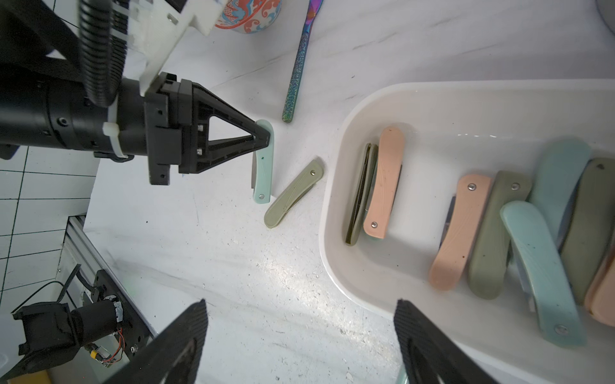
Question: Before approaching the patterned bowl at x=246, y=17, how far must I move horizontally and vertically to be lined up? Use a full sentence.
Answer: The in-plane displacement between the gripper axis and the patterned bowl amounts to 2.6 in to the left and 5.8 in up.

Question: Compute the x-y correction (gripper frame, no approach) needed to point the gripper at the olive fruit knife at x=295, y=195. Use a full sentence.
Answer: In the gripper's own frame, pointing the fingers straight at the olive fruit knife at x=295, y=195 calls for a shift of 0.3 in to the left and 1.3 in down.

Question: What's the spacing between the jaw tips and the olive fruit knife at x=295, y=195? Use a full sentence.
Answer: The gap from the gripper tips to the olive fruit knife at x=295, y=195 is around 6.8 in.

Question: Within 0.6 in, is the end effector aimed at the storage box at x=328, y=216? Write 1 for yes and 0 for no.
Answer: 0

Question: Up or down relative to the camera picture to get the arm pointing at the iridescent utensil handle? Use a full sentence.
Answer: As shown by the wrist cam, the gripper reaches the iridescent utensil handle in aim by moving up.

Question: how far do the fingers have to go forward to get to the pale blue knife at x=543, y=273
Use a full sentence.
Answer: In the gripper's forward direction, the gap from the tips to the pale blue knife at x=543, y=273 measures 2.2 in.

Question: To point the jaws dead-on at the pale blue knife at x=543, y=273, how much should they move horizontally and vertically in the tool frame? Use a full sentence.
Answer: The sideways and vertical offset from the gripper's axis to the pale blue knife at x=543, y=273 is 7.0 in to the right and 1.3 in down.

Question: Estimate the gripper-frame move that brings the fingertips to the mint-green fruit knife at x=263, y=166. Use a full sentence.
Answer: I can touch the mint-green fruit knife at x=263, y=166 with my fingertips by moving 1.8 in to the left, 0.0 in up and 6.9 in forward.

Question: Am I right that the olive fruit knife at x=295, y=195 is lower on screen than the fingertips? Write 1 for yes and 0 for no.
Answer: 0.

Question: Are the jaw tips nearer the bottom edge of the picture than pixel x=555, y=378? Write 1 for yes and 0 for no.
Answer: 0.

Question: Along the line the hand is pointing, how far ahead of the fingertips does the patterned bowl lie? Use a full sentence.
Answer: Projected onto the approach axis, the distance from the fingertips to the patterned bowl comes to 9.9 in.

